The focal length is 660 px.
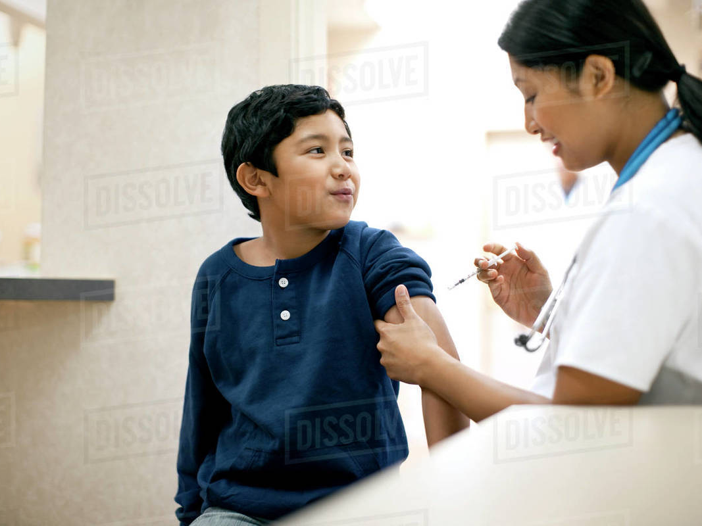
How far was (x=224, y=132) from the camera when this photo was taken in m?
1.32

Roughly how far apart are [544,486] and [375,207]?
362cm

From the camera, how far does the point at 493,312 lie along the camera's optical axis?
169 inches

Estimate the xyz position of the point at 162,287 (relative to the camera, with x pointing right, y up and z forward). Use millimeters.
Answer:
(-521, -68, 1824)

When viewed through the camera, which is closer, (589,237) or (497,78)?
(589,237)

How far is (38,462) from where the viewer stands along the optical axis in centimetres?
191

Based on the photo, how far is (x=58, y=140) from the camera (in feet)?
6.29

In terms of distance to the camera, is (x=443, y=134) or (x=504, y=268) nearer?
(x=504, y=268)

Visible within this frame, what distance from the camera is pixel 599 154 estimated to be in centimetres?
94

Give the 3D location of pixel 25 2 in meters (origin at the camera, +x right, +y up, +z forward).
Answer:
(-1.42, 1.13, 2.87)

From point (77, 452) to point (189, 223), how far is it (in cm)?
73

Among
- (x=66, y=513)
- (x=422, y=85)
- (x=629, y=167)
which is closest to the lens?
(x=629, y=167)

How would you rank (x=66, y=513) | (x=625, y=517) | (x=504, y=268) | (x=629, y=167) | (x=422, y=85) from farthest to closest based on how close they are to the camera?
1. (x=422, y=85)
2. (x=66, y=513)
3. (x=504, y=268)
4. (x=629, y=167)
5. (x=625, y=517)

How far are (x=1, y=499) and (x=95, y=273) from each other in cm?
73

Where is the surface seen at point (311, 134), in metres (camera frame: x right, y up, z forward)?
(-0.07, 0.23, 1.21)

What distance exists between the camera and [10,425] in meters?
1.93

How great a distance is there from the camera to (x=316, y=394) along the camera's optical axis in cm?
112

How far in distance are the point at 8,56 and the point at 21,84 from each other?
4.37ft

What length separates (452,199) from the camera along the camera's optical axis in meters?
4.26

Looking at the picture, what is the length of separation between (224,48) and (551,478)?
4.74 feet

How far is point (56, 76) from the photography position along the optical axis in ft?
6.32

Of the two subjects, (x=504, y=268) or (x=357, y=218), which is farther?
(x=357, y=218)

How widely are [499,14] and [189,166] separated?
299 centimetres
